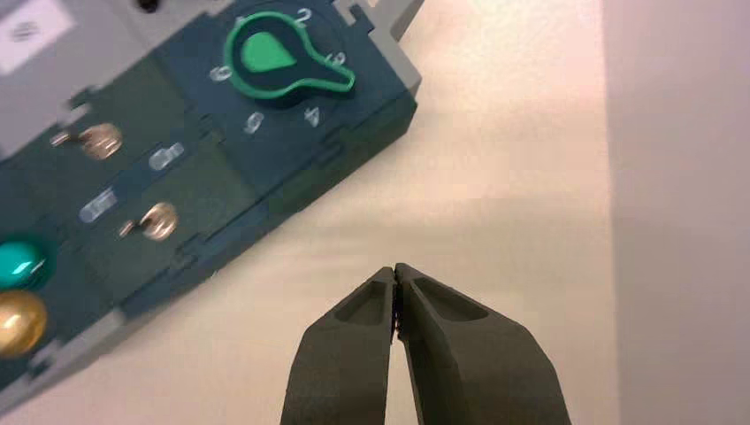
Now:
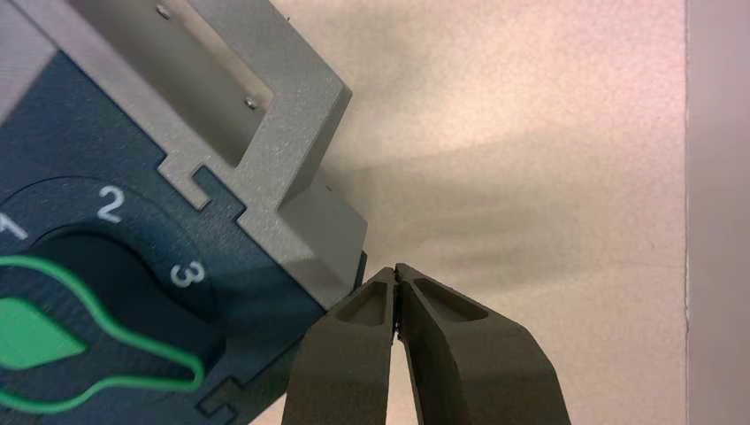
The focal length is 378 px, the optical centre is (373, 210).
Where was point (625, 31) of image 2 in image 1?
[556, 22]
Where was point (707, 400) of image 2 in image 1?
[615, 264]
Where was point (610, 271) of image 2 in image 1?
[551, 165]
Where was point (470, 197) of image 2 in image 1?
[464, 107]
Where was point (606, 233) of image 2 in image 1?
[548, 139]
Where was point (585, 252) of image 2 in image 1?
[535, 151]
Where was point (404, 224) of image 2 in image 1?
[422, 121]
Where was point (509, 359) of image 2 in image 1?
on the gripper
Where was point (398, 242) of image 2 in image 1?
[417, 132]
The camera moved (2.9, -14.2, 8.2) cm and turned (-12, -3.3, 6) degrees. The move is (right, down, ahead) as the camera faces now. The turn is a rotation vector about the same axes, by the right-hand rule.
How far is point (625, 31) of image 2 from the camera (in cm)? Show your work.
Same point in image 1: (556, 22)
Lens distortion: small
Corrected for the turn = (556, 22) rotated by (12, 3.3, -6) degrees = (585, -123)
Parallax in y = -123 - 31 = -154 px
Pixels from centre = -123 - 210 = -333 px
Depth = (focal length · move down - pixels from centre · move ahead) / parallax = (378 · (-14.2) - (-333) · 8.2) / (-154) = (-5367.6 - (-2730.6)) / (-154) = -2637 / (-154) = 17.1 cm
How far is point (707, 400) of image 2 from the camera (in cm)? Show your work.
Same point in image 1: (615, 264)
Lens distortion: small
Corrected for the turn = (615, 264) rotated by (12, 3.3, -6) degrees = (647, 157)
Parallax in y = 157 - 400 = -243 px
Pixels from centre = 157 - 210 = -53 px
Depth = (focal length · move down - pixels from centre · move ahead) / parallax = (378 · (-14.2) - (-53) · 8.2) / (-243) = (-5367.6 - (-434.6)) / (-243) = -4933 / (-243) = 20.3 cm
